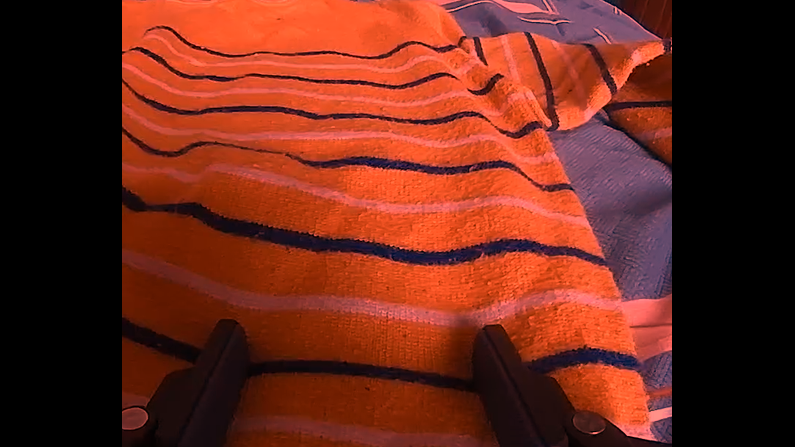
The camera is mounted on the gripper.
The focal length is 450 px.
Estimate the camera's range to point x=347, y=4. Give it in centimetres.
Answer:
roughly 32.7 cm
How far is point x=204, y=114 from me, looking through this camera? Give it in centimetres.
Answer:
roughly 18.7 cm
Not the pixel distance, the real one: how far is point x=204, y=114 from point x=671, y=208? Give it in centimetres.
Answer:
roughly 22.4 cm
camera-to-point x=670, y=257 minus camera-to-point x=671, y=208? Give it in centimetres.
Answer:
roughly -2.5 cm
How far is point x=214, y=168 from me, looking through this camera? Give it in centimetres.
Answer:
roughly 14.7 cm
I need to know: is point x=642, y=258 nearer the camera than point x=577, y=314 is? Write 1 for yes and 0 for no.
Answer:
0
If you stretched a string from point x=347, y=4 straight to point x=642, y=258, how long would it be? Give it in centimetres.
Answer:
roughly 28.5 cm
